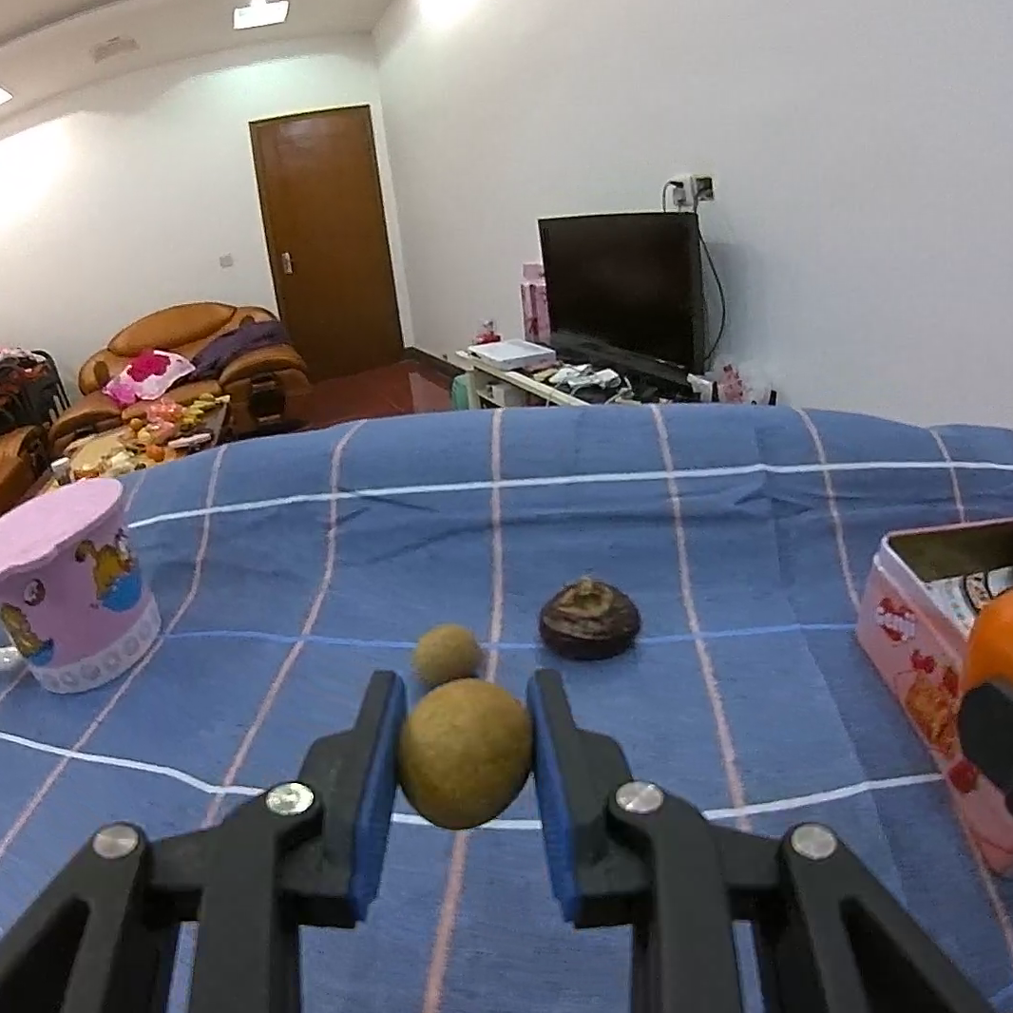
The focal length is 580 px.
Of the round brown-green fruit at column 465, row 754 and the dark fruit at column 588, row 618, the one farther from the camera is the dark fruit.
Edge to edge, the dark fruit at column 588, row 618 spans 40 mm.
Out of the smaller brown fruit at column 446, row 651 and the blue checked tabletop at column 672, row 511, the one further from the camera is the blue checked tabletop.
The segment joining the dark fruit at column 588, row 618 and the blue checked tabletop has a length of 82 mm.
